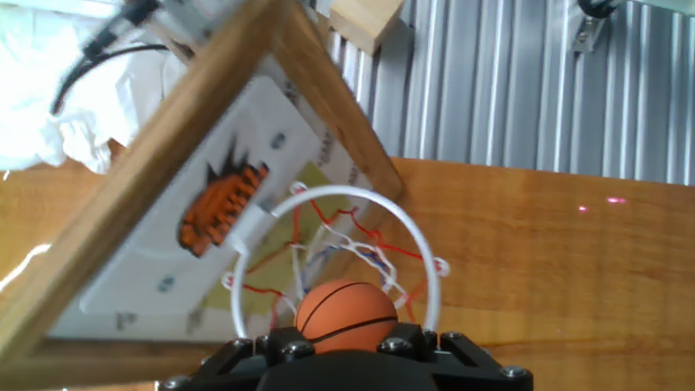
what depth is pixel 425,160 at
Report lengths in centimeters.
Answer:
Roughly 59.0 centimeters
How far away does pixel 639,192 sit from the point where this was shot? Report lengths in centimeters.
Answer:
Roughly 59.7 centimeters
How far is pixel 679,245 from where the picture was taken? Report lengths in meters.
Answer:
Roughly 0.595 meters
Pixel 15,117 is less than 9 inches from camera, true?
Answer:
Nope
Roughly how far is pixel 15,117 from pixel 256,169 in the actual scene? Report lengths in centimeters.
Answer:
Roughly 33.8 centimeters
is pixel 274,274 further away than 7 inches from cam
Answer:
Yep
